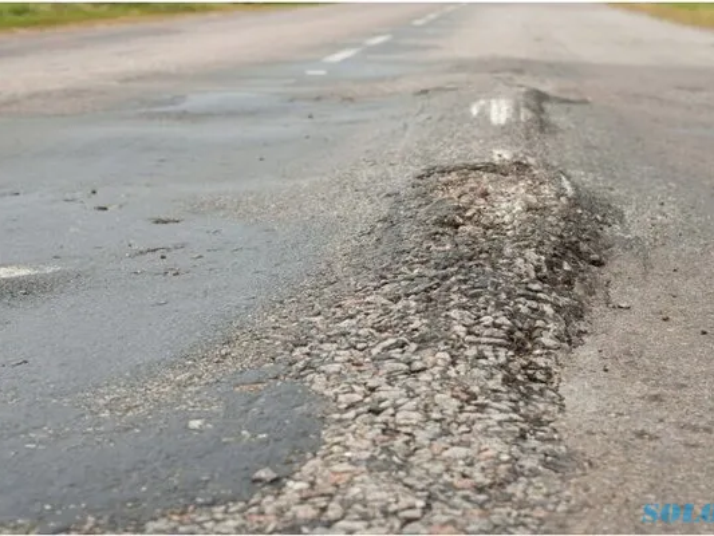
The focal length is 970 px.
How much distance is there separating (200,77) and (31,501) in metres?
10.4

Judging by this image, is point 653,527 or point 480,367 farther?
point 480,367

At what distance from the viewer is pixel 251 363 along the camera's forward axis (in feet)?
10.6

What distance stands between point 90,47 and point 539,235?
13859 mm

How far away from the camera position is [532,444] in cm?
264

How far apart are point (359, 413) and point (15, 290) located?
6.54 feet

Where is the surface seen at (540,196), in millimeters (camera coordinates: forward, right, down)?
(5114, 962, -376)

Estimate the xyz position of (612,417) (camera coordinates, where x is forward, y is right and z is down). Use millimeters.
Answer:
(2876, 752, 439)

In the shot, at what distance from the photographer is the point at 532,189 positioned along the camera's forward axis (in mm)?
5243

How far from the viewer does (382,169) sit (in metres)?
6.22

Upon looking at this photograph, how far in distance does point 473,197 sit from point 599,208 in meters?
0.84

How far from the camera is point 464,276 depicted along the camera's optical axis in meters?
3.80

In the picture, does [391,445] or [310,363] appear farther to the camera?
[310,363]

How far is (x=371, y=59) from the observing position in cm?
1458

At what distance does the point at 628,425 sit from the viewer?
2829 millimetres

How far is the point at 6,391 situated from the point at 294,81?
9272mm

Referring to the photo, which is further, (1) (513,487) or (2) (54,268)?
(2) (54,268)

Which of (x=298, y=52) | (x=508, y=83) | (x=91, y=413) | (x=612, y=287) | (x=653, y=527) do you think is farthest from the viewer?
(x=298, y=52)

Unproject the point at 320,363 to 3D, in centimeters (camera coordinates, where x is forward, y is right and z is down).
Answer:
(314, -12, 31)

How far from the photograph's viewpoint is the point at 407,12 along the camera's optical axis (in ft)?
114

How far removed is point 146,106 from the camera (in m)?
9.70

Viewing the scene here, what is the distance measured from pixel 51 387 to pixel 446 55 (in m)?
12.8

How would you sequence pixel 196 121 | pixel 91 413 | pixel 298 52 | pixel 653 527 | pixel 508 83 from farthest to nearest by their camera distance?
pixel 298 52 → pixel 508 83 → pixel 196 121 → pixel 91 413 → pixel 653 527
